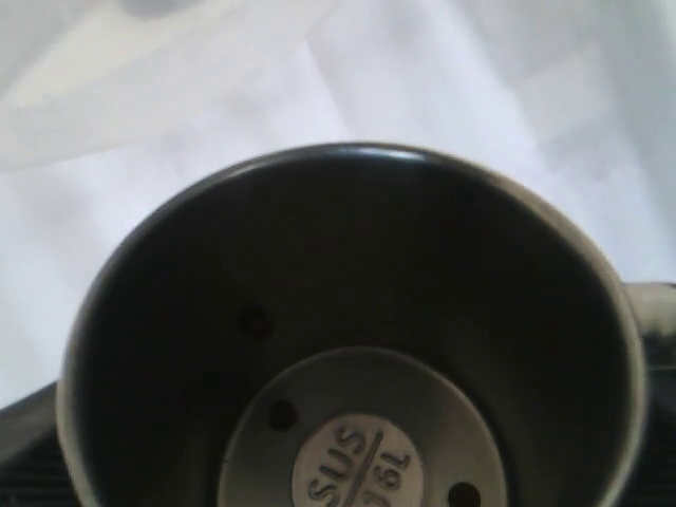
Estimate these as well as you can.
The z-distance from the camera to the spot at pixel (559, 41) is 618 millimetres.
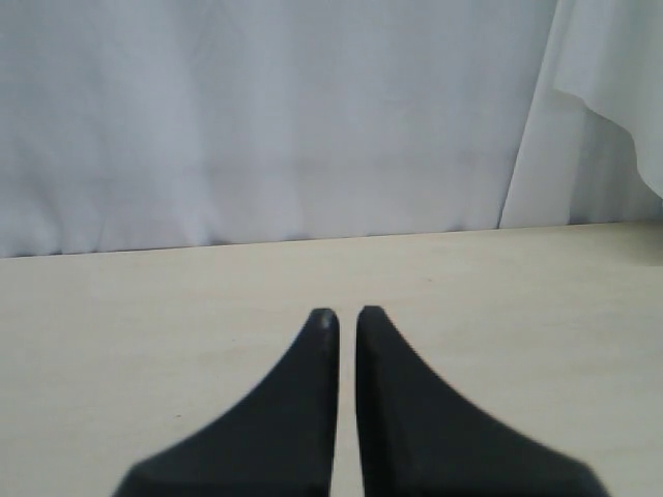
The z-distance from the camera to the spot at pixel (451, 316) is 548 millimetres.
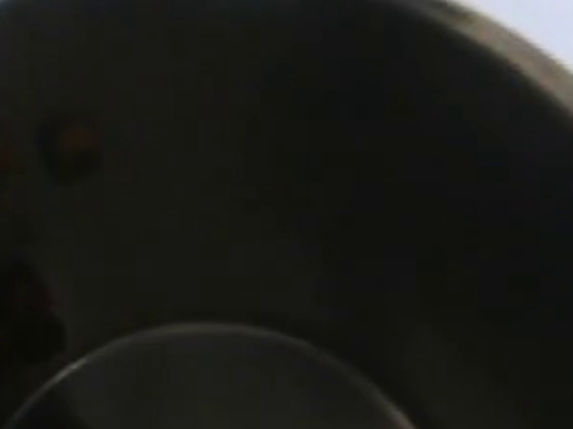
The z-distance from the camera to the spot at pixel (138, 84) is 115 millimetres.
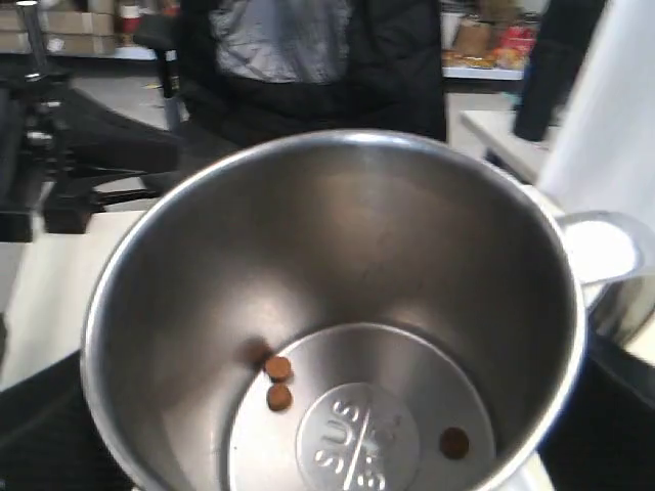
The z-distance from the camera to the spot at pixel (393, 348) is 92 millimetres.
